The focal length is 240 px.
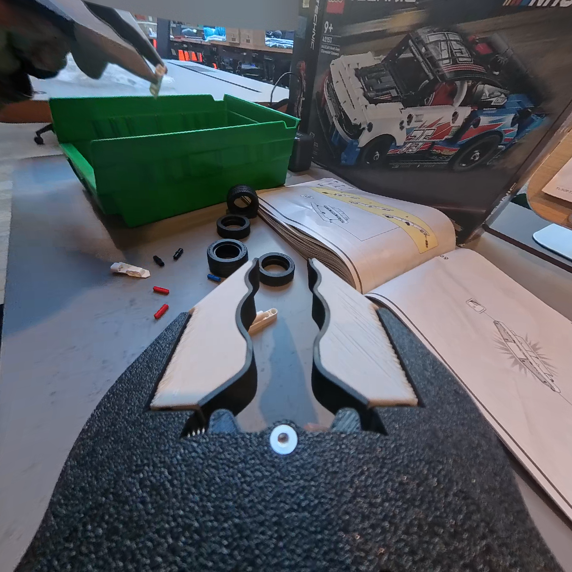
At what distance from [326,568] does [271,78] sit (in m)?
3.881

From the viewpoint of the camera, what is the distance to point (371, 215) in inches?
12.19

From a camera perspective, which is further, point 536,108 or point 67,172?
point 67,172

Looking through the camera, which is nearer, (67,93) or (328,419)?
(328,419)

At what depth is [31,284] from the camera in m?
0.231

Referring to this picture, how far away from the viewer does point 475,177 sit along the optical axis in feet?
0.994

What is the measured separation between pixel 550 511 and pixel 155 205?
1.426ft

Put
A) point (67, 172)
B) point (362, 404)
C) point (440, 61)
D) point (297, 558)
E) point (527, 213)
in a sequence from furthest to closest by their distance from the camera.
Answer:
point (527, 213), point (67, 172), point (440, 61), point (362, 404), point (297, 558)

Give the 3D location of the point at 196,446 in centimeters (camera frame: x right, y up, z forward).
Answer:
(-1.9, -3.4, 5.0)

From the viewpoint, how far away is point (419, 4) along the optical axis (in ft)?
0.953

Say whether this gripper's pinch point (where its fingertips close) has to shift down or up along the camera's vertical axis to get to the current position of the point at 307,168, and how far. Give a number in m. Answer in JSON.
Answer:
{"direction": "up", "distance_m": 0.228}

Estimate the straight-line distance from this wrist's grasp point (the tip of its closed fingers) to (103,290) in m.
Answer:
0.196

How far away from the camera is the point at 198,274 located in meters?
0.260

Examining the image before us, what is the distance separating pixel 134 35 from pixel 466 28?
0.348m

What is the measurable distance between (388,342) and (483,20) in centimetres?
38.4

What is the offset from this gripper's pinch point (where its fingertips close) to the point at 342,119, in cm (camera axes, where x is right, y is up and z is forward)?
(10.3, 29.0, 28.5)

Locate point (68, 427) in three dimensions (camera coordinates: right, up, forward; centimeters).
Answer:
(-13.9, -9.0, 15.3)

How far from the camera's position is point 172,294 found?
23.8 cm

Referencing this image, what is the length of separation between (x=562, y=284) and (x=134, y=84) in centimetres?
90.1

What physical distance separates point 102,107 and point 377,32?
41.7cm

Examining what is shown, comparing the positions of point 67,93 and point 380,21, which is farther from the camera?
point 67,93

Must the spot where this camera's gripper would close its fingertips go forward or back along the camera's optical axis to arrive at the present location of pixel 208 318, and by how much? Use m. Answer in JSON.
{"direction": "back", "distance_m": 0.062}

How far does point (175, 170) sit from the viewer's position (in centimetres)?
29.2

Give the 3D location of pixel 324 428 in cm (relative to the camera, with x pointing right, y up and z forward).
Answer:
(2.7, -9.9, 16.6)

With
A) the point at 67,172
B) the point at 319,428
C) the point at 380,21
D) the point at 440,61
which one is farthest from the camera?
the point at 67,172

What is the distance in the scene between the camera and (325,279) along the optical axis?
11.5cm

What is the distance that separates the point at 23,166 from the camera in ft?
1.323
